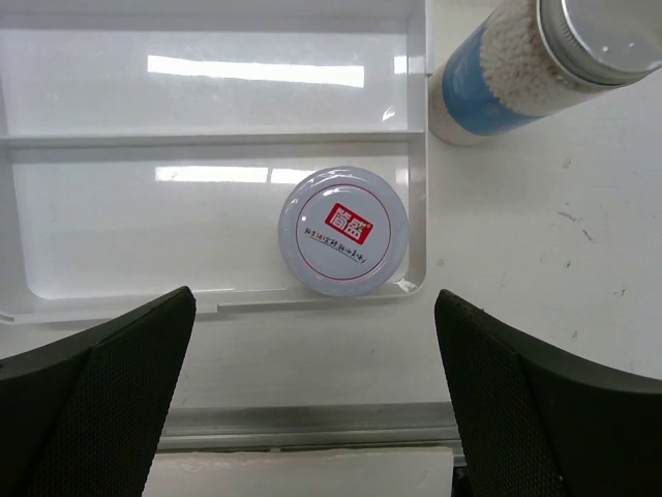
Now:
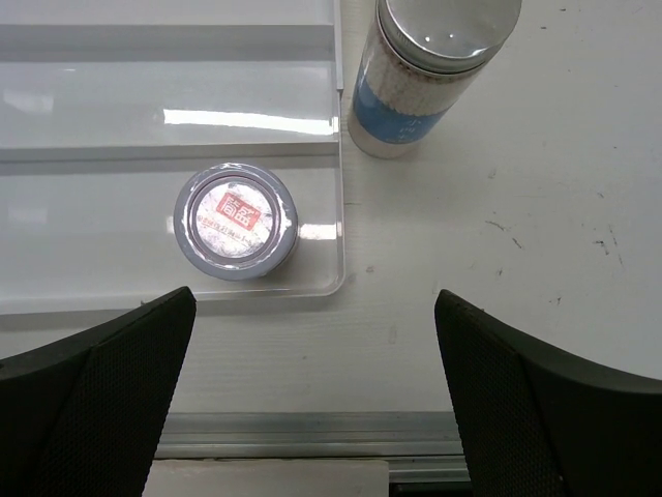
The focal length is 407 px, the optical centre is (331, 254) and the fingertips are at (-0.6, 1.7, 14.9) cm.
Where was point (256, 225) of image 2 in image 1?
[367, 238]
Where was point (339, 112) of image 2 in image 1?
[426, 99]
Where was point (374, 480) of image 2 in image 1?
[439, 465]
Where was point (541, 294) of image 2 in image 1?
[607, 286]
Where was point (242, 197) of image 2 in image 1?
[352, 208]
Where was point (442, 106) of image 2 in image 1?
[559, 109]
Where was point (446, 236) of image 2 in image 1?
[517, 228]
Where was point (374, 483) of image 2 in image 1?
[439, 467]
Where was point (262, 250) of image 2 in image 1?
[373, 264]
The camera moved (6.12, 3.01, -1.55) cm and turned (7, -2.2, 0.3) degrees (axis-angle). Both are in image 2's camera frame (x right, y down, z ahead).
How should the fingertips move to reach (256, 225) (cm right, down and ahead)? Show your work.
Match in image 1: (367, 238)
Lens distortion: small
With the camera's turn undone = (367, 238) rotated by (-7, 2.2, -0.3) degrees = (383, 288)
Parallax in x = 383 - 256 = 127 px
Pixels from centre = 383 - 331 = 52 px
Depth = (focal length * move right - pixels from centre * move ahead) / parallax = (407 * 6.12 - 52 * (-1.55)) / 127 = (2490.84 - (-80.6)) / 127 = 2571.44 / 127 = 20.2 cm
Right of the camera = (x - centre x) * depth / focal length = (256 - 331) * 20.2 / 407 = -3.7 cm
Down from the camera = (y - centre y) * depth / focal length = (225 - 254) * 20.2 / 407 = -1.4 cm
From the fingertips = (right, down, depth) - fingertips = (-3.7, -1.4, 20.2) - (-0.6, 1.7, 14.9) = (-3.1, -3.1, 5.3) cm
Between the fingers? no
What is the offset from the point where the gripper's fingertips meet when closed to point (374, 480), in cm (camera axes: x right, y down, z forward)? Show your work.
Match in image 1: (439, 465)
Lens distortion: small
With the camera's turn undone = (439, 465) rotated by (-7, 2.2, -0.3) degrees = (466, 535)
Parallax in x = 466 - 374 = 92 px
Pixels from centre = 466 - 331 = 135 px
Depth = (focal length * move right - pixels from centre * move ahead) / parallax = (407 * 6.12 - 135 * (-1.55)) / 92 = (2490.84 - (-209.25)) / 92 = 2700.09 / 92 = 29.3 cm
Right of the camera ~ 3.2 cm
Down from the camera ~ 16.5 cm
From the fingertips = (right, down, depth) - fingertips = (3.2, 16.5, 29.3) - (-0.6, 1.7, 14.9) = (3.8, 14.8, 14.4) cm
Between the fingers? no
